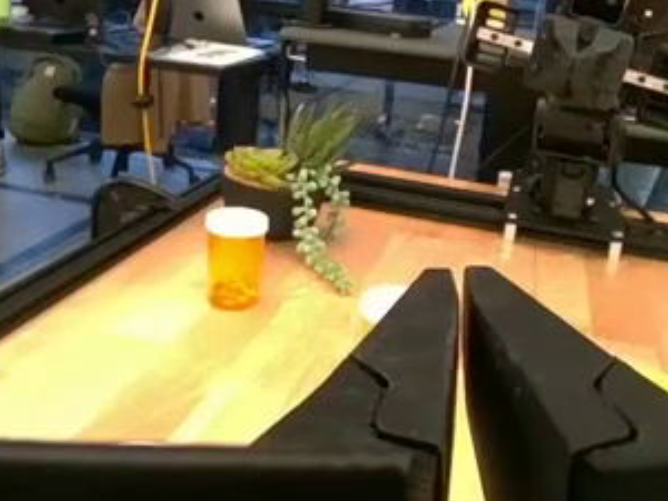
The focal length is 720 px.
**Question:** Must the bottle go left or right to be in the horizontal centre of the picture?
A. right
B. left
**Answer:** A

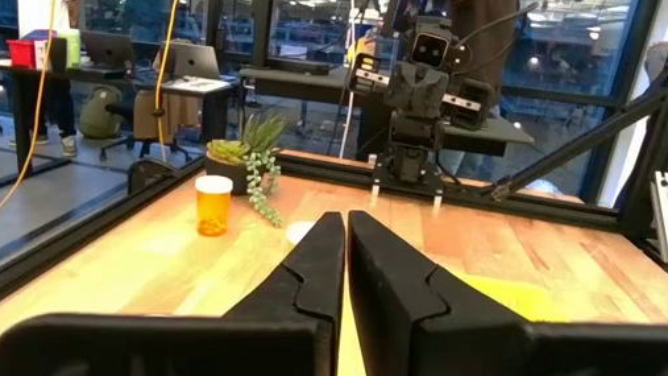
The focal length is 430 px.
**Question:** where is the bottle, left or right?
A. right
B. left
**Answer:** B

